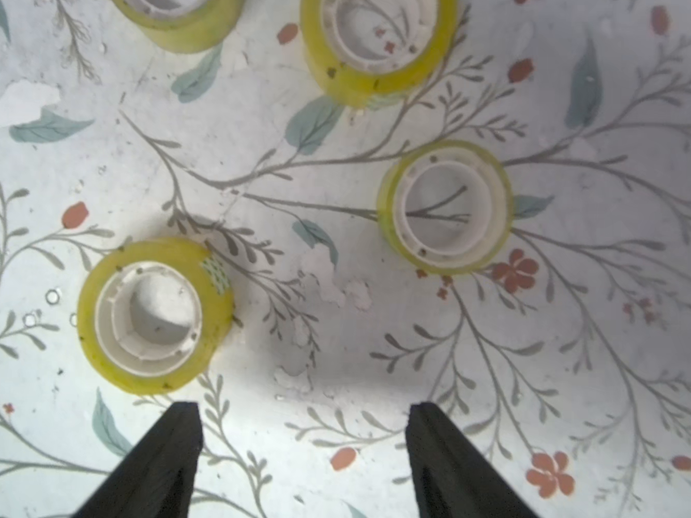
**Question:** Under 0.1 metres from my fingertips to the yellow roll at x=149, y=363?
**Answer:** yes

